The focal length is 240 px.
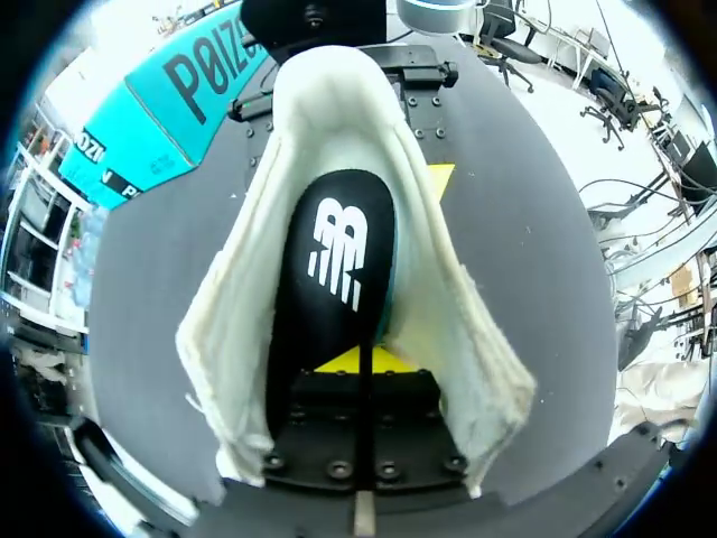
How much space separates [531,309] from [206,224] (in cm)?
28.0

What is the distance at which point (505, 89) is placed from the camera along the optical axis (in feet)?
0.741

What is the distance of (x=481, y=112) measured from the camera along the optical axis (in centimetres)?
20.4

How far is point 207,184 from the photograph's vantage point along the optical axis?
19.9cm

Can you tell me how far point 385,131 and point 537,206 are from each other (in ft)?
0.542

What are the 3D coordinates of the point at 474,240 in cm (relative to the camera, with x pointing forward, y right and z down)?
(15.7, 8.1, -1.7)

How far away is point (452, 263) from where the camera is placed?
0.070 m

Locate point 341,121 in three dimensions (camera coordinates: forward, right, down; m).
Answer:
(0.089, -0.009, -0.062)

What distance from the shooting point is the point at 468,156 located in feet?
0.597

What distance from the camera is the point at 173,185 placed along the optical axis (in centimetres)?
21.0

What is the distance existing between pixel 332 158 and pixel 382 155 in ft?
0.092

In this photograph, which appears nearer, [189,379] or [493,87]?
[189,379]

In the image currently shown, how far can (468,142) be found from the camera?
7.38 inches

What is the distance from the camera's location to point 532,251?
0.494ft

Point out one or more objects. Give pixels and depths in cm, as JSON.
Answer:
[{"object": "insole", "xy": [337, 258], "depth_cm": 11.4}]

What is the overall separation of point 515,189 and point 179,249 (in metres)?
0.316

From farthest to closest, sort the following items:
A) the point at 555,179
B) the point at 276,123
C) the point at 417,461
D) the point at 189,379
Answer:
1. the point at 555,179
2. the point at 189,379
3. the point at 276,123
4. the point at 417,461

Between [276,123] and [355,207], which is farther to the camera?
[355,207]
